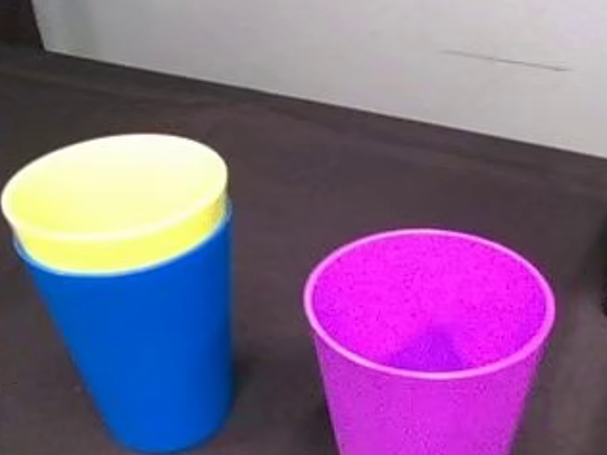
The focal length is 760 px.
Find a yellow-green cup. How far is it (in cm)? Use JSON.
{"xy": [104, 206], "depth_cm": 24.6}
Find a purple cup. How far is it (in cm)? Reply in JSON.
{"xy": [433, 321], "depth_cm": 23.6}
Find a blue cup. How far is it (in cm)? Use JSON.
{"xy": [146, 331], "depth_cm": 21.8}
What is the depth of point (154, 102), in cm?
51.0
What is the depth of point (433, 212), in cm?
39.2
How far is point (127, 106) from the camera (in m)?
0.504
